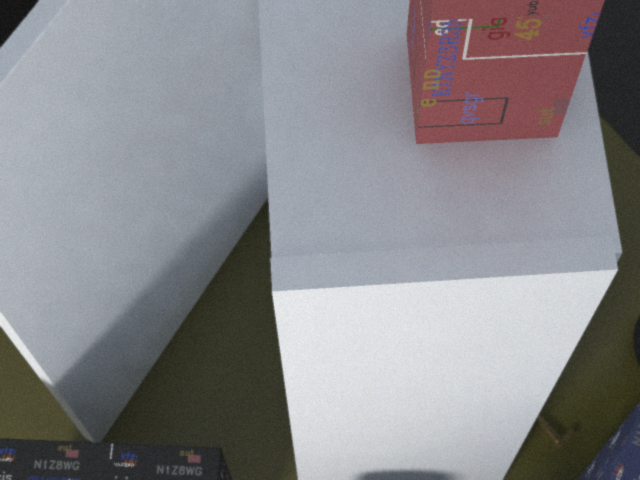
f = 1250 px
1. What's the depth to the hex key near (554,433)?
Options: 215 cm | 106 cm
106 cm
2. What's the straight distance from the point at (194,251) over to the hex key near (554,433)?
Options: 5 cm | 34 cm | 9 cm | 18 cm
34 cm
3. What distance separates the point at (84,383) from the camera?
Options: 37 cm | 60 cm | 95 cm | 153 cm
95 cm
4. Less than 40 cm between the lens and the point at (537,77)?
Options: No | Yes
No
